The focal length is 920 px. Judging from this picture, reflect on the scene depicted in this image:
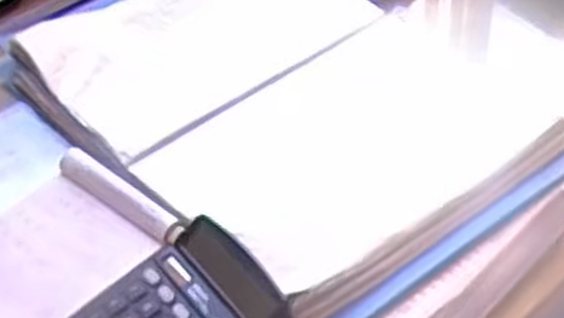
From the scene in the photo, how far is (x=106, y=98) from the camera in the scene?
87.5cm

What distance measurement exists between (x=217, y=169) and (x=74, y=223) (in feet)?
0.417

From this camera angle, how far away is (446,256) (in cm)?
69.4

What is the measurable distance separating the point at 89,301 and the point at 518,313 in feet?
1.053

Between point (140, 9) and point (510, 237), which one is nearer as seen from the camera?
point (510, 237)

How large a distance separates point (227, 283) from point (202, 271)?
26mm

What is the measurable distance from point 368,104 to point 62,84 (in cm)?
29.6

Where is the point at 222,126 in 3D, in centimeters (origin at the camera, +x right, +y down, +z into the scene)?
(-5.3, -2.9, 83.7)

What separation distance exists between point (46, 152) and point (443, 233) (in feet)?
1.215

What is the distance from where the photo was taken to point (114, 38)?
95.6cm

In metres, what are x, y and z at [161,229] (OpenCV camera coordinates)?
(-0.096, 0.056, 0.734)

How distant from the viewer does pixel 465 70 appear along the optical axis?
89.1 cm

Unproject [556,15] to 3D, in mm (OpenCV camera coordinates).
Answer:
(308, -161, 1029)

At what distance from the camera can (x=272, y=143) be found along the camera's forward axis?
81.1cm

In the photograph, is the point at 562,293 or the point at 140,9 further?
the point at 140,9

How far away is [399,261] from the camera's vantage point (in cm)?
69.0

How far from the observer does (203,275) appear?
0.680 m

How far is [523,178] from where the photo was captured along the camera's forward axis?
758 mm

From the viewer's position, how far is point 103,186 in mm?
784

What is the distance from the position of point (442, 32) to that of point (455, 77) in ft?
0.695
